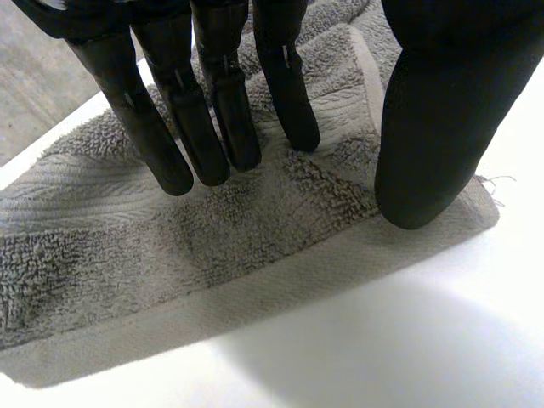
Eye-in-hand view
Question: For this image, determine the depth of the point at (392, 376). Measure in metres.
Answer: About 0.107 m

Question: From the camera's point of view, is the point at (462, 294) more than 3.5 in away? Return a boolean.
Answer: True

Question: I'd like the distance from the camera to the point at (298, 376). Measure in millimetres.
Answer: About 113 mm

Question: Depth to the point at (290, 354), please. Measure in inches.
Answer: About 4.6 in

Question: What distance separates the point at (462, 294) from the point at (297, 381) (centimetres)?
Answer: About 6.4 cm

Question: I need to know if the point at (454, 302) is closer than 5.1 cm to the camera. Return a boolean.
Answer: False

